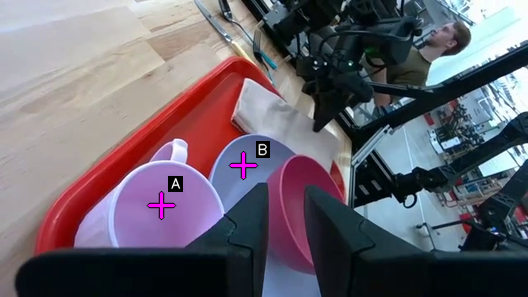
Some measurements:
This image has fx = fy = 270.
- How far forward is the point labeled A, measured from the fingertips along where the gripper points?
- About 11.5 cm
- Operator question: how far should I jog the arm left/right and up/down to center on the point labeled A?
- 10.6 cm left, then 7.5 cm down
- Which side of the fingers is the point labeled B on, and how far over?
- 4.2 cm left
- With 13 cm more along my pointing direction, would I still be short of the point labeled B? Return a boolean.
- True
